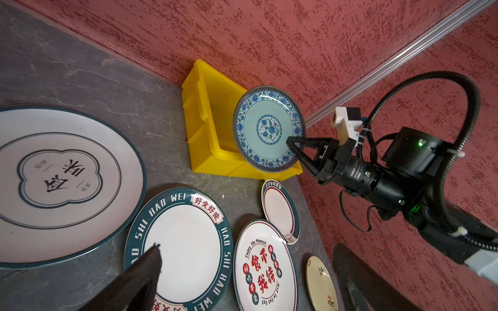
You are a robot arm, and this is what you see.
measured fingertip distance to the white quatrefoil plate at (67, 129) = 11.8 in
